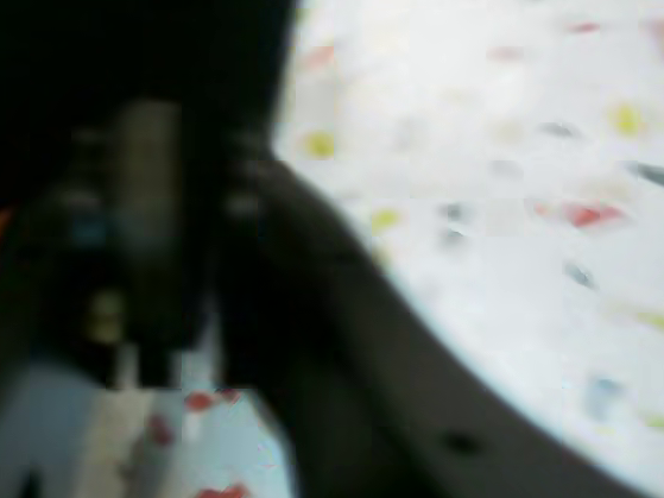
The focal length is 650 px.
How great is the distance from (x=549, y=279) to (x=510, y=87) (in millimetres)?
64

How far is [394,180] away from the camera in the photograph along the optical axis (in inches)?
9.24

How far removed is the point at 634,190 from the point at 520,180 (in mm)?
33

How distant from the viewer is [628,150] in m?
0.231

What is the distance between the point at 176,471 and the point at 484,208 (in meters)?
0.145

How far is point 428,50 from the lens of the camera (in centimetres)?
23.2

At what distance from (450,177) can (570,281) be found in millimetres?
50

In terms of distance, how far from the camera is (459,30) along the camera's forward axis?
0.231m

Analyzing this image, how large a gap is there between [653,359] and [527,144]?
78 mm

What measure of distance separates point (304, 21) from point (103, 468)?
0.600 feet

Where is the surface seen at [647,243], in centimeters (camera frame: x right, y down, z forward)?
(9.6, -0.3, 23.3)

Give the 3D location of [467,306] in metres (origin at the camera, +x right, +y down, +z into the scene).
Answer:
(0.043, 0.019, 0.236)

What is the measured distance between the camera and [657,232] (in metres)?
0.232

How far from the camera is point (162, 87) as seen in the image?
216 mm

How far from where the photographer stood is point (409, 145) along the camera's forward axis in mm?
234

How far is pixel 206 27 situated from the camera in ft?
0.706

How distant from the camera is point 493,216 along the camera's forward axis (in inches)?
9.21

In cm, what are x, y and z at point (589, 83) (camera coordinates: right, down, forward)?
(8.0, -5.4, 23.0)
